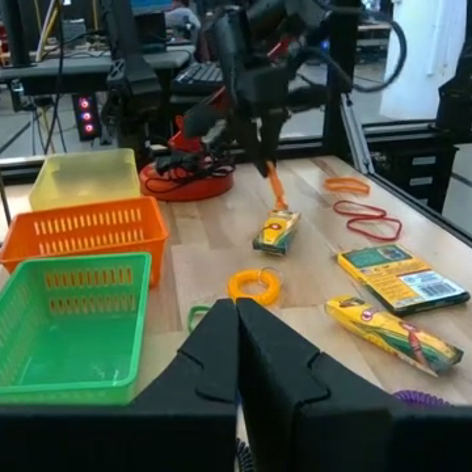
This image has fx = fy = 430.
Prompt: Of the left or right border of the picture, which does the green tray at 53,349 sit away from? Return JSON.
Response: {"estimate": "right"}

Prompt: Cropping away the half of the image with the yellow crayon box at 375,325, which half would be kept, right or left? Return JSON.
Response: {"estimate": "left"}

